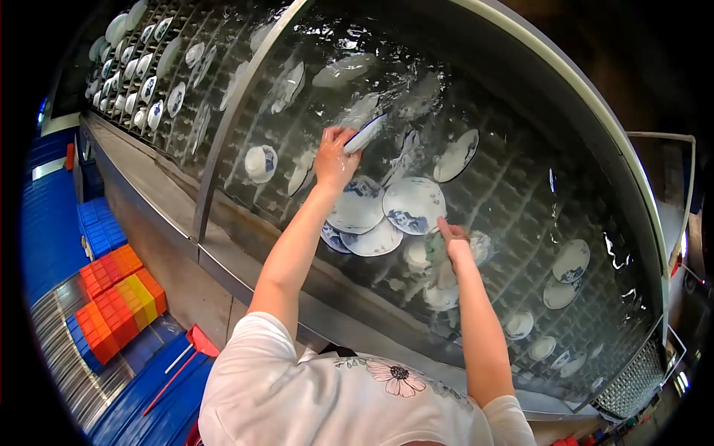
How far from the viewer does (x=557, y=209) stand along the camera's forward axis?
433mm

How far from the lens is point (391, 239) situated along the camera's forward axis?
1.708ft

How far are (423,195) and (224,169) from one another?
1.715 feet

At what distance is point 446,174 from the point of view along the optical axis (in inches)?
18.66

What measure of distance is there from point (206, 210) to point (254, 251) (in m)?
0.203

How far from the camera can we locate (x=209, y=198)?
0.373m

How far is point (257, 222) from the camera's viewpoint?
0.562 meters

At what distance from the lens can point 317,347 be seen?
1.417 feet

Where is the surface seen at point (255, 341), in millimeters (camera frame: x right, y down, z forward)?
(-129, 123, 208)

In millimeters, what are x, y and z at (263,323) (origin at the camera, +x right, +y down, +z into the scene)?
(-132, 113, 238)

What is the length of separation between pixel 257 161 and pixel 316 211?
26.5 cm

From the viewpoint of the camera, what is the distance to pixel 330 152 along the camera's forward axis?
378mm

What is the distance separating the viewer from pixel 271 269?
0.334 metres

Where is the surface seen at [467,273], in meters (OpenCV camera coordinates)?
(0.182, 0.083, 0.410)

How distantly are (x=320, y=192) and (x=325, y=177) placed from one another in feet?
0.090

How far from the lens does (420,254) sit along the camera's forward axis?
20.56 inches

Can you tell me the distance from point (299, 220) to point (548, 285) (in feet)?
2.317

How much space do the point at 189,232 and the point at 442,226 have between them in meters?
0.567
